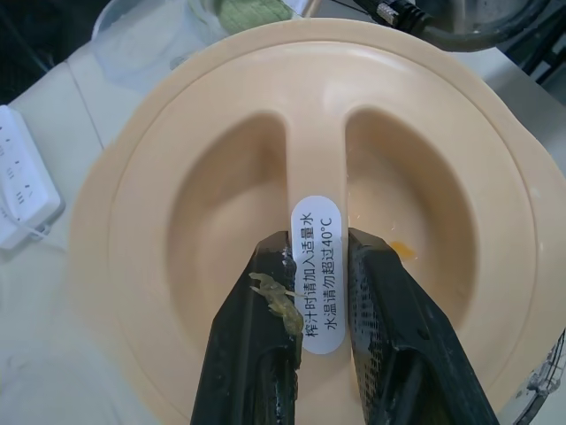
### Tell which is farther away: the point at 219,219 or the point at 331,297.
The point at 219,219.

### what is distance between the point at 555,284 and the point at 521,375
Roughly 0.027 m.

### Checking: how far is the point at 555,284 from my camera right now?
Roughly 0.097 m.

